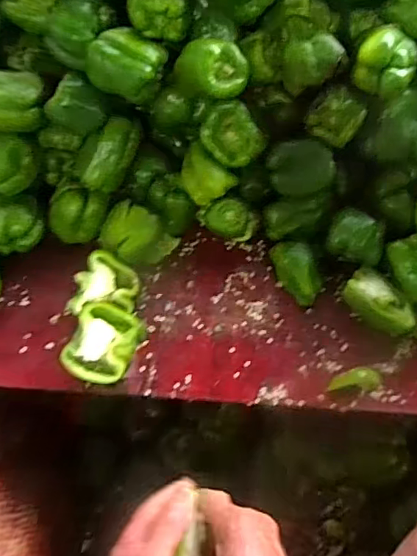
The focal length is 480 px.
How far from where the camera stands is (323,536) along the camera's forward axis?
2.469ft

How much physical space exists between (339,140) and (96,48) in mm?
297

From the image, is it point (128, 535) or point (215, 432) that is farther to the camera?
point (215, 432)

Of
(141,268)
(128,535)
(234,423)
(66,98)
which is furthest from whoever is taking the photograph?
(234,423)

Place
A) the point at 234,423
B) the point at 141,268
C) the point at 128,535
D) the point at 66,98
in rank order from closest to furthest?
the point at 128,535 → the point at 66,98 → the point at 141,268 → the point at 234,423

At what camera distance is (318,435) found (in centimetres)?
74.1

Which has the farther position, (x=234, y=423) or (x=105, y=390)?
(x=234, y=423)

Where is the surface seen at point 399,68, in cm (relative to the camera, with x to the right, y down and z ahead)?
(21.3, -23.2, 48.5)

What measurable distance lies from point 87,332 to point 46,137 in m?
0.246

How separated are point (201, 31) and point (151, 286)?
0.327 meters

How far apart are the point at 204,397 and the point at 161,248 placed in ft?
0.630

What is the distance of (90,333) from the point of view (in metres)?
0.575

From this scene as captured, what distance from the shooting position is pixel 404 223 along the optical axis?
1.883ft

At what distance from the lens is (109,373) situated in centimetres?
57.4

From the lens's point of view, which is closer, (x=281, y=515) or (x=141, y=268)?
(x=141, y=268)

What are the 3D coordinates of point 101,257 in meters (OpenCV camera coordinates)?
(-0.124, -0.030, 0.601)

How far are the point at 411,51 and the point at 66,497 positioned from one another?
2.425 ft

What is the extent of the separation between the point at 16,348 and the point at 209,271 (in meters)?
0.238

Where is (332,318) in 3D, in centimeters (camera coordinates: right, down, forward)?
(15.6, 4.6, 60.9)

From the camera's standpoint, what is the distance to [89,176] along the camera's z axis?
60.5cm

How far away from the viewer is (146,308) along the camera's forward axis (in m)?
0.622

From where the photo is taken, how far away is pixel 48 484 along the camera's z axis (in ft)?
2.528

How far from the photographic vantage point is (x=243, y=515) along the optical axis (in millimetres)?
460
